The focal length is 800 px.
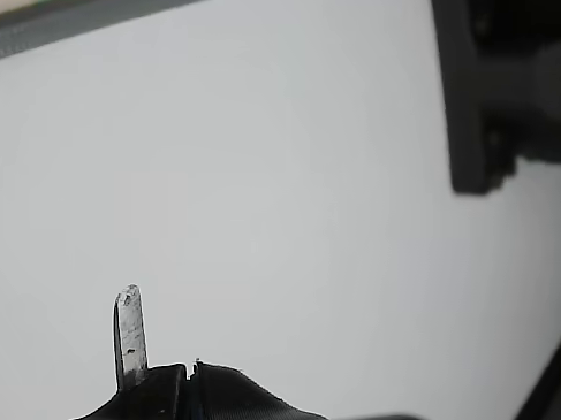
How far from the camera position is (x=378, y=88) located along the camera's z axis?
32.0 cm

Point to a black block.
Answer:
[509,71]

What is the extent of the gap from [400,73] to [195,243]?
14.4cm

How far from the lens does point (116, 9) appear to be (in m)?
0.178

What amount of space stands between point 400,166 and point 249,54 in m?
0.112

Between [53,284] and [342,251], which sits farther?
[342,251]

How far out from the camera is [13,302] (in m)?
0.180

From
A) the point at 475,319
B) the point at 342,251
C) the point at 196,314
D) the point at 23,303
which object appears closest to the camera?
the point at 23,303

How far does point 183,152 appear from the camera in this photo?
0.746 ft

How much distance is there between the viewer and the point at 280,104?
264 millimetres

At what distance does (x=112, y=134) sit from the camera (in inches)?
8.02

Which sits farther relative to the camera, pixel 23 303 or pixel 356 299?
pixel 356 299

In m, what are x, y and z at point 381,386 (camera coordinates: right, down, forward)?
(0.045, 0.077, 0.341)

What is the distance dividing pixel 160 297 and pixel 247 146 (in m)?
0.057

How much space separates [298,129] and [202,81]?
0.053 meters

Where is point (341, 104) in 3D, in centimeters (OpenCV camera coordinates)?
(2.3, -4.0, 29.6)

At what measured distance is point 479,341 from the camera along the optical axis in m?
0.442

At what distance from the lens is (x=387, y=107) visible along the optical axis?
0.326m
